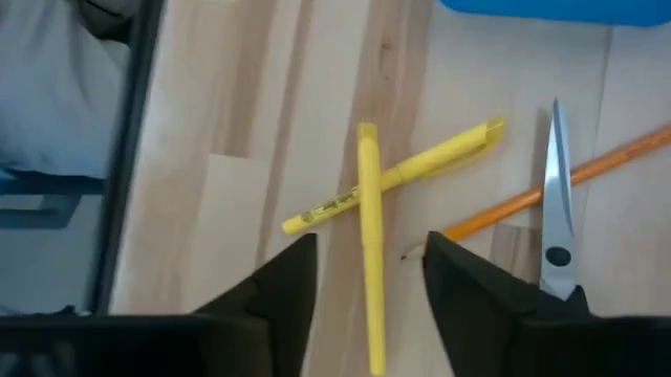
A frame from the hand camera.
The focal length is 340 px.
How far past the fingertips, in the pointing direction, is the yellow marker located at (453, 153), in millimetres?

82

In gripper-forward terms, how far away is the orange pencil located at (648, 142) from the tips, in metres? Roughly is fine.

0.07

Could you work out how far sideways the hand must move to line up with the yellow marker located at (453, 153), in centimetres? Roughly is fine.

5 to the right

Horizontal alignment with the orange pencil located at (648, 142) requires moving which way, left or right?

right

